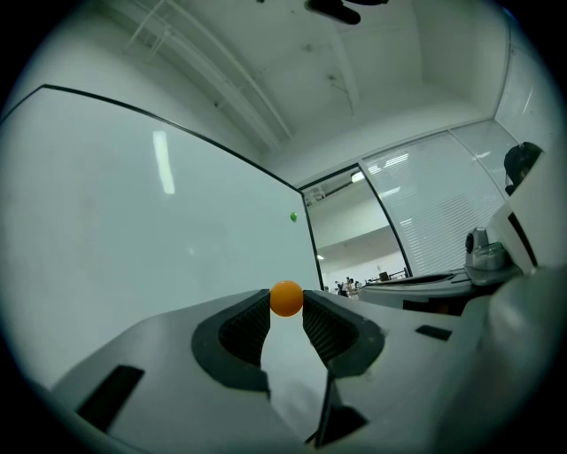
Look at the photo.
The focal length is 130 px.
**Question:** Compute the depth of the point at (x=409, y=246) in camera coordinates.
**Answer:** about 30.5 inches

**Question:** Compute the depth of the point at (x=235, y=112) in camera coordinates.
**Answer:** about 58.4 inches

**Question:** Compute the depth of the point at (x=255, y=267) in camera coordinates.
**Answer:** about 11.1 inches

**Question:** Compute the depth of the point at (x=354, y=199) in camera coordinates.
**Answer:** about 124.1 inches

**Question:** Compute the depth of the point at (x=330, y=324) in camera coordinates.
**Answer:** about 2.8 inches

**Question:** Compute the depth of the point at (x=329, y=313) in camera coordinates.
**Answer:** about 2.8 inches

